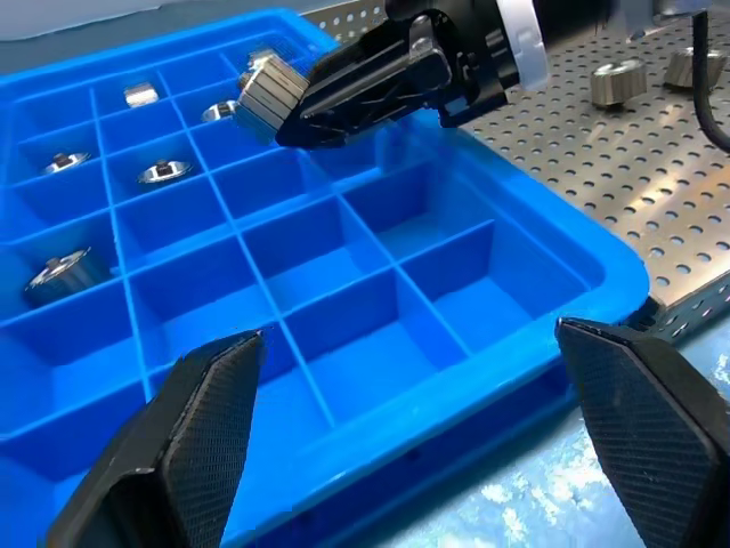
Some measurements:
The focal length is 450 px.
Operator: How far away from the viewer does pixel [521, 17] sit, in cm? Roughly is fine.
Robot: Looks like 16cm.
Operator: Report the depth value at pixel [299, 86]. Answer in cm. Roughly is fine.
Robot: Roughly 20cm from the viewpoint.
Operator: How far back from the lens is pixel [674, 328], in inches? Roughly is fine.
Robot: Estimated at 8in.
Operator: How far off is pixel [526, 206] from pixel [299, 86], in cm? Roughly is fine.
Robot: My estimate is 11cm.
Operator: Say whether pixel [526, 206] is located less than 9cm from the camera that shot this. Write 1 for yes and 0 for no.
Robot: 0
